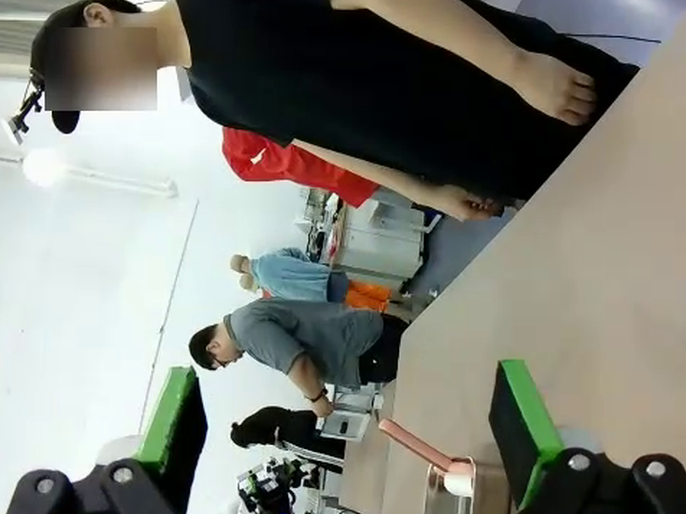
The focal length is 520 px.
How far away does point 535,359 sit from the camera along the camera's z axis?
605 millimetres

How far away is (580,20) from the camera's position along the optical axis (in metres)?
2.307

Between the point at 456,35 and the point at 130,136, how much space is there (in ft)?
16.922

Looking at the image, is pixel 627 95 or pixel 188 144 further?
pixel 188 144

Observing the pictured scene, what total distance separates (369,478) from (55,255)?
389.3 cm

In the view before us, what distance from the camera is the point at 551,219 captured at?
0.639 m

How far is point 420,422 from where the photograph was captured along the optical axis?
101.6 centimetres

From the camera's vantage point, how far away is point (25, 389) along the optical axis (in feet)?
13.227

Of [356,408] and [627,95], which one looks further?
[356,408]

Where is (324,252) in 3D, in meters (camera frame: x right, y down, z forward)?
(-0.167, -0.040, 4.849)

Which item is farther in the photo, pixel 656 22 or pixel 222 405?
pixel 222 405

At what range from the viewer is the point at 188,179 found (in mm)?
5246

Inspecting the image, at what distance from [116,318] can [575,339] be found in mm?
4719

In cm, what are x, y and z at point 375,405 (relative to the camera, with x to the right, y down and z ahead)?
(14.6, 67.6, 231.5)

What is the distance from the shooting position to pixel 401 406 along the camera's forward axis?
1.183m

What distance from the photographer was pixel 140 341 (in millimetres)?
4578

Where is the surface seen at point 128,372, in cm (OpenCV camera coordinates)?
(-195.6, 106.1, 443.8)

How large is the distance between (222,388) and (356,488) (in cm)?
255.0

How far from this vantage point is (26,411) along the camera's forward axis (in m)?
3.974

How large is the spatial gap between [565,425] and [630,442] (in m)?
0.114

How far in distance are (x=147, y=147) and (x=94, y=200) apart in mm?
823

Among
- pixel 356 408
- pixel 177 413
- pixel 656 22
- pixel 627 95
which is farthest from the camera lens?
pixel 356 408

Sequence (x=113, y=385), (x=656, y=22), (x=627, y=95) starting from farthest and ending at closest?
1. (x=113, y=385)
2. (x=656, y=22)
3. (x=627, y=95)
